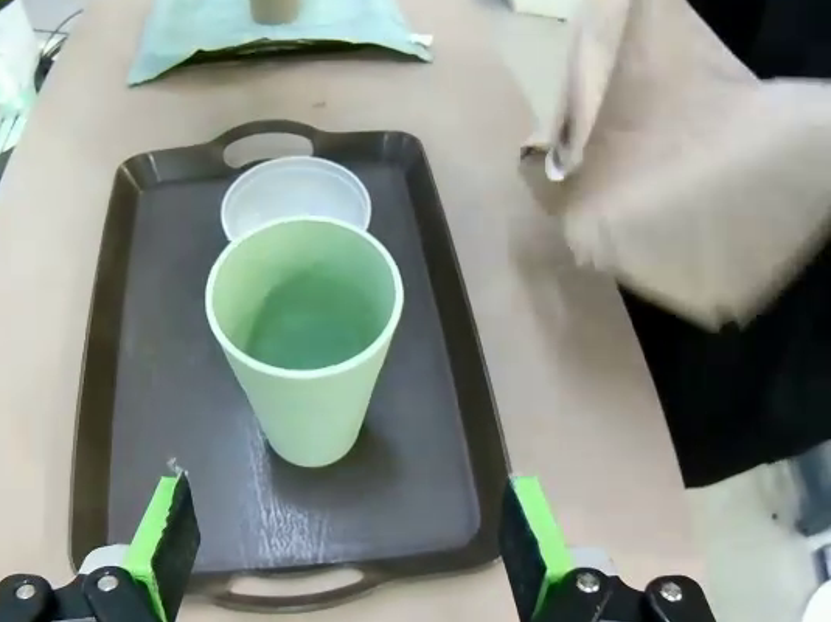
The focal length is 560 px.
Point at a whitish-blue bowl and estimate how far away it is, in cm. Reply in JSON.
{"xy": [286, 188], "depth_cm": 44.9}
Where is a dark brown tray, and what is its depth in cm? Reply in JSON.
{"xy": [148, 407], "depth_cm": 38.9}
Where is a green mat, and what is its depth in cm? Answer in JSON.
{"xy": [286, 28], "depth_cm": 64.7}
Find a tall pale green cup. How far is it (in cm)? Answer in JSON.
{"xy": [302, 332], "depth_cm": 33.9}
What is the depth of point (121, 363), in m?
0.407
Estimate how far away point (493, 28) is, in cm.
228.2
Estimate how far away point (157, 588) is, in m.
0.096
